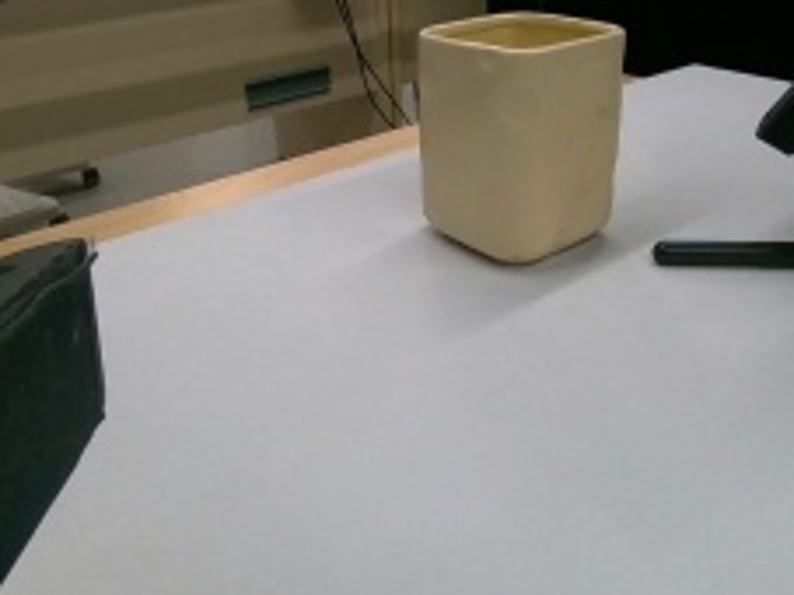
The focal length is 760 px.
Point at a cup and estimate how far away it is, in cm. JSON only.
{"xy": [519, 71], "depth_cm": 33.3}
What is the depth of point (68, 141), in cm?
144.7
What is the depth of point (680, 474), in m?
0.248
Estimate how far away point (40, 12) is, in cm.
133.4
